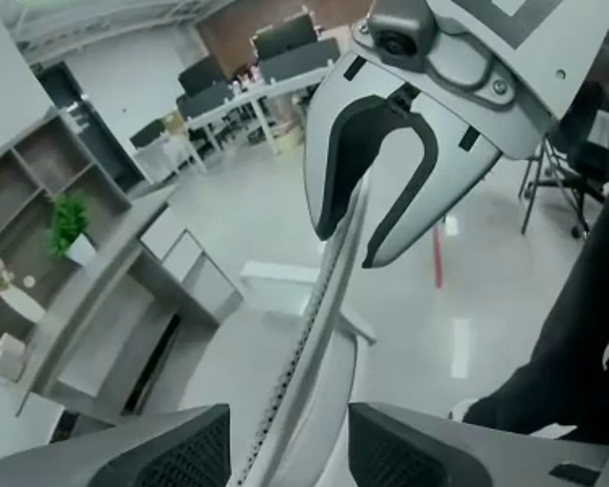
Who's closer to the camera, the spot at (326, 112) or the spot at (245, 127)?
spot at (326, 112)
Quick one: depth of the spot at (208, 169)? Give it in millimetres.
3602
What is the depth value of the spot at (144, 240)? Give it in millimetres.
819
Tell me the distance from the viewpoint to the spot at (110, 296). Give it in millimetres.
964
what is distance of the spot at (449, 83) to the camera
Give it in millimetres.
98
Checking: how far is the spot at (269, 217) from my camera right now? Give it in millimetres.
1973
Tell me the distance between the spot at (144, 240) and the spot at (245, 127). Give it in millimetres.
4174
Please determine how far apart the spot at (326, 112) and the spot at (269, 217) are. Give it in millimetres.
1867
